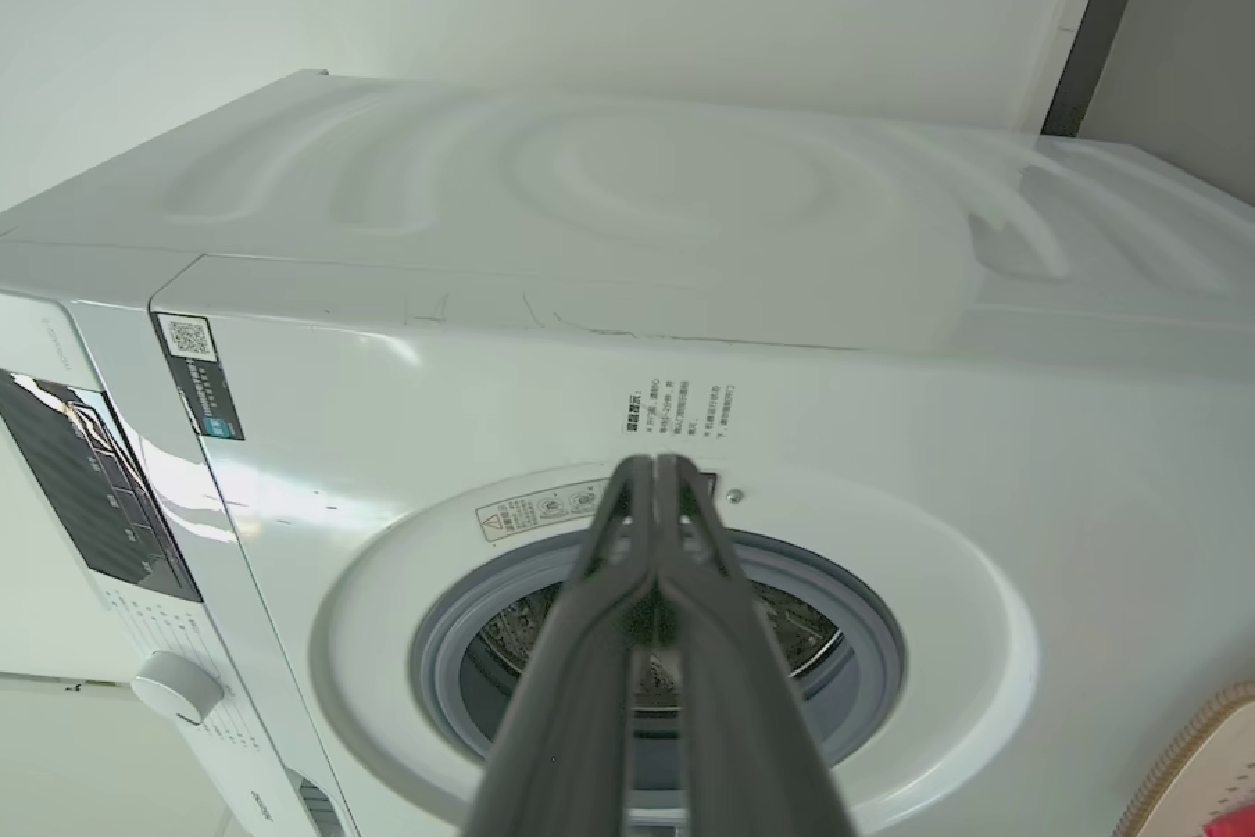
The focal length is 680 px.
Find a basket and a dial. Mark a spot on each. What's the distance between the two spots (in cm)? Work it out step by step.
Basket: pixel (1234, 762), depth ≈ 42.9 cm
Dial: pixel (175, 689), depth ≈ 44.3 cm
Gap in the image plane ≈ 69.9 cm
Depth gap = 44.3 − 42.9 = 1.4 cm
Total distance = √(gap in the image plane² + depth gap²) = √(69.9² + 1.4²) = 69.9 cm
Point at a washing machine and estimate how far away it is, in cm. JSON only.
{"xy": [736, 221], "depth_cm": 41.6}
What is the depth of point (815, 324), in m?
0.312
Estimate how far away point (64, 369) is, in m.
0.310
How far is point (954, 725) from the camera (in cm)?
51.4
